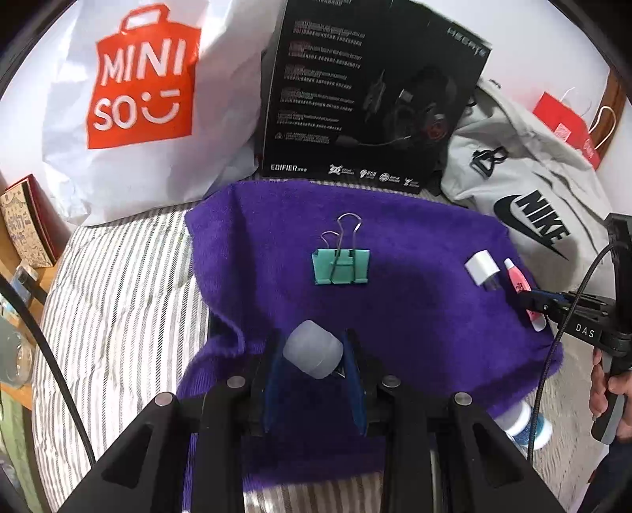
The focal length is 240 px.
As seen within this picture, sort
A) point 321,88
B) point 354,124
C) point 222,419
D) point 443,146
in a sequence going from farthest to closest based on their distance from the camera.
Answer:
point 443,146 > point 354,124 > point 321,88 > point 222,419

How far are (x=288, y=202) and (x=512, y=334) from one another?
267 millimetres

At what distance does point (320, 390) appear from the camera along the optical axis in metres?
0.139

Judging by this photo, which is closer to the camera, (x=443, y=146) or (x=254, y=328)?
(x=254, y=328)

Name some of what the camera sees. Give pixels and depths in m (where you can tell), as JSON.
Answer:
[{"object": "white charger plug", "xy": [482, 270], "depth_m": 0.205}, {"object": "wooden side table", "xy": [47, 278]}, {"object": "striped bed", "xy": [119, 300], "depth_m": 0.147}, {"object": "white shopping bag", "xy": [134, 103]}, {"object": "purple towel", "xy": [415, 316], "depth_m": 0.183}, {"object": "black headset box", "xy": [367, 95], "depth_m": 0.178}]

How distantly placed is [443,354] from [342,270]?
10.8cm

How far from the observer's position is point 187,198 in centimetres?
19.3

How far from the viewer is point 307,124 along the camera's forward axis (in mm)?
202

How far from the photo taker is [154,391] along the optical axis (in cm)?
12.1

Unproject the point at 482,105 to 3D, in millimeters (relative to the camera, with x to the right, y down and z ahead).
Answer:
(202, -201, 181)

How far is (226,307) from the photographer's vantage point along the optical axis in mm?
125

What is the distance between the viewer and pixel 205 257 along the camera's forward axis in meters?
0.142

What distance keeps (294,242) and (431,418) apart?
16.3 cm

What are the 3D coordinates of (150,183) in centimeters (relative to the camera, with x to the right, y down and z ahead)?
(-13.1, -7.3, 15.3)

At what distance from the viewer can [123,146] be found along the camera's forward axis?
0.113m

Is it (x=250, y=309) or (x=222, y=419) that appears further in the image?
(x=250, y=309)

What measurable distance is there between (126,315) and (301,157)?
0.726 feet

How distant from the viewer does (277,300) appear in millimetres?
168
